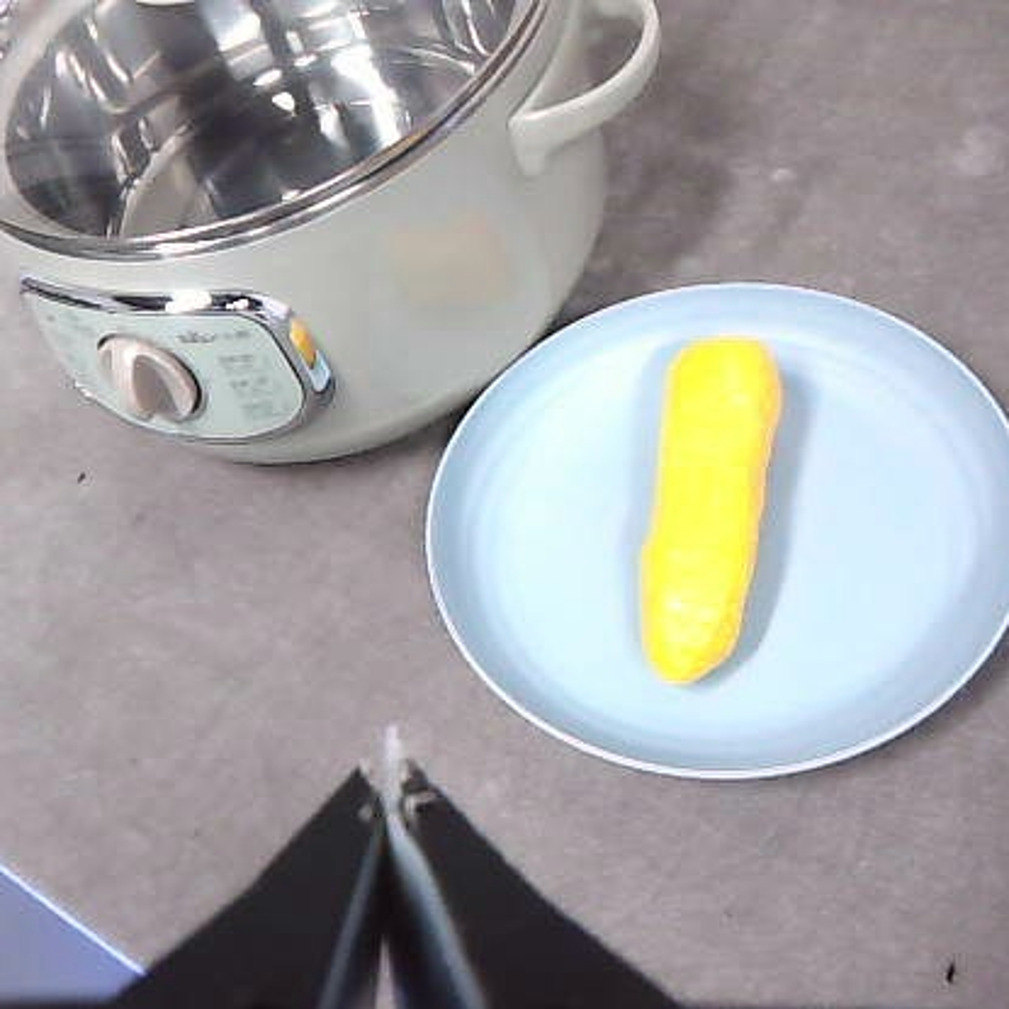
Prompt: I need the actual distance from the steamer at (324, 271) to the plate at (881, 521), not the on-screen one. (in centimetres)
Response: 20.9 cm

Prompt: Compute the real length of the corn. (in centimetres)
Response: 12.6 cm

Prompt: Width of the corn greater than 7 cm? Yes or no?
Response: No

